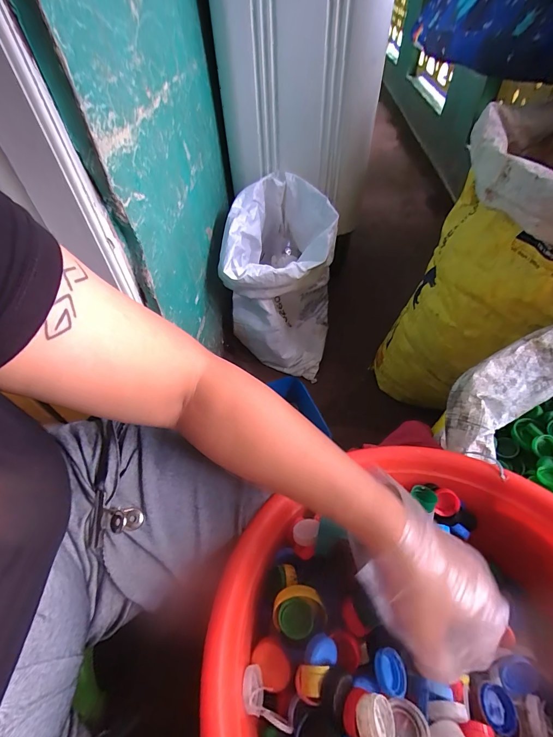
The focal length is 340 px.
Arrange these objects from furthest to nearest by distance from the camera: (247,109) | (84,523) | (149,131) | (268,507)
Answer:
(247,109) → (149,131) → (268,507) → (84,523)

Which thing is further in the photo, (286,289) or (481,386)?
(286,289)

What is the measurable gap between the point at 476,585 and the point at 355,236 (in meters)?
1.10

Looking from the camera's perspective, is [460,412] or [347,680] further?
[460,412]

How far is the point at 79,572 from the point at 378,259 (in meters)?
1.20

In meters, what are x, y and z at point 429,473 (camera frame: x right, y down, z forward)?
(0.183, 0.125, 0.411)

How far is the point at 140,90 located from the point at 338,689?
25.92 inches

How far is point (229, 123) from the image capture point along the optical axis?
77.1 cm

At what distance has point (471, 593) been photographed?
22.7 cm

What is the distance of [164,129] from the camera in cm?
51.8

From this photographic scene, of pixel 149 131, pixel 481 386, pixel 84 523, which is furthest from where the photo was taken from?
pixel 149 131

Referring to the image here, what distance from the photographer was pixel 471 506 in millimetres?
402

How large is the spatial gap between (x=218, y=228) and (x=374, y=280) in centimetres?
71.8

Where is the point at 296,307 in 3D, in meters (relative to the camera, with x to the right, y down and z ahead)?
(0.055, -0.168, 0.954)

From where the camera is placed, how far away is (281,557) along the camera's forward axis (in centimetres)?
35.5

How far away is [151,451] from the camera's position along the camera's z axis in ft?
1.08

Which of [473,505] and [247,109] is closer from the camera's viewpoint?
[473,505]

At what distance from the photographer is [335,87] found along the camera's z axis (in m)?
0.57

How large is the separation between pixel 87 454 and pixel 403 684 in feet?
1.11

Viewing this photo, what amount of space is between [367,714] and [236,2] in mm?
876

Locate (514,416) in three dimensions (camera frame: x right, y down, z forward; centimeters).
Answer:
(32.3, 6.5, 46.8)

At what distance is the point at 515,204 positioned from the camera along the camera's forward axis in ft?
1.44

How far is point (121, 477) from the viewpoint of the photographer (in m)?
0.32
